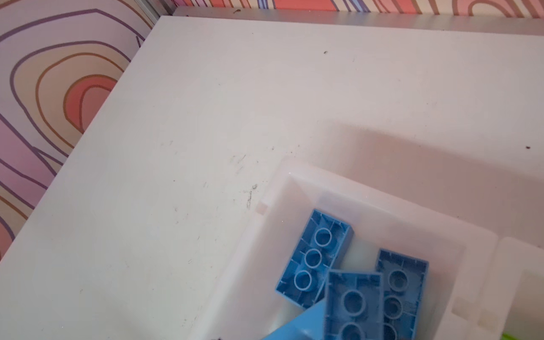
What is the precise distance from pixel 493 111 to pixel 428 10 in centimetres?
14.4

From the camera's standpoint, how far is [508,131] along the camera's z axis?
20.0 cm

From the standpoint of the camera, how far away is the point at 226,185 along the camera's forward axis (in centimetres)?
29.6

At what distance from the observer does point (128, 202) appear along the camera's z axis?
347 mm

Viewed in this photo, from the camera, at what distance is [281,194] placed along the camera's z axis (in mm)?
174

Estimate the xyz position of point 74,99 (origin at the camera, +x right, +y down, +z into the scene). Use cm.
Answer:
(-29.3, -9.6, 48.2)

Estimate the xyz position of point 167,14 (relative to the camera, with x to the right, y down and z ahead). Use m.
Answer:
(-0.172, -0.244, 0.534)

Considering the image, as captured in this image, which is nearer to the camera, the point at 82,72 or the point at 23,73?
the point at 23,73

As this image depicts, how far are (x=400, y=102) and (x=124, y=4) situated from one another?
0.469 meters

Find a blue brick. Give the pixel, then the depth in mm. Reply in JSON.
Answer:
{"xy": [352, 338], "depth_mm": 140}

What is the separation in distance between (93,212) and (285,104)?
0.258 meters

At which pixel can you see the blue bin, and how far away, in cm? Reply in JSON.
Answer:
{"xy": [297, 188], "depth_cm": 18.3}

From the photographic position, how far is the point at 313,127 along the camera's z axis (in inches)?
11.02

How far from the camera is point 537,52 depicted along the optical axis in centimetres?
21.6

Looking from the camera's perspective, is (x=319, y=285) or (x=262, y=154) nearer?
(x=319, y=285)

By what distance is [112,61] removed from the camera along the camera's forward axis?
0.509 metres

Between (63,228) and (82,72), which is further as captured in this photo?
(82,72)

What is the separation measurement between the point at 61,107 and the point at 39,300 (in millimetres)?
260

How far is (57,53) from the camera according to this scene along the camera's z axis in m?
0.454
